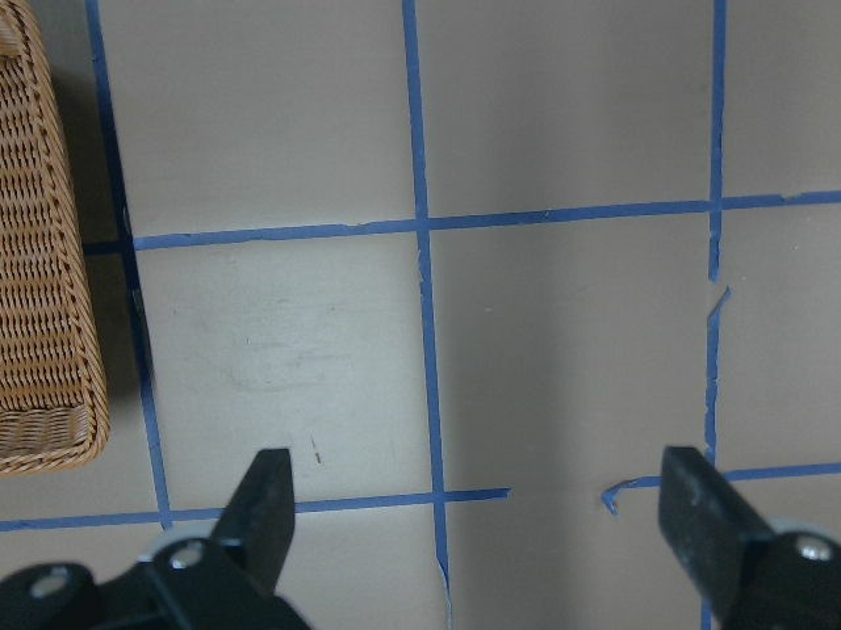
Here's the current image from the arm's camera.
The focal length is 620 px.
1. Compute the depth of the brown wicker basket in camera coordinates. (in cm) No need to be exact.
50 cm
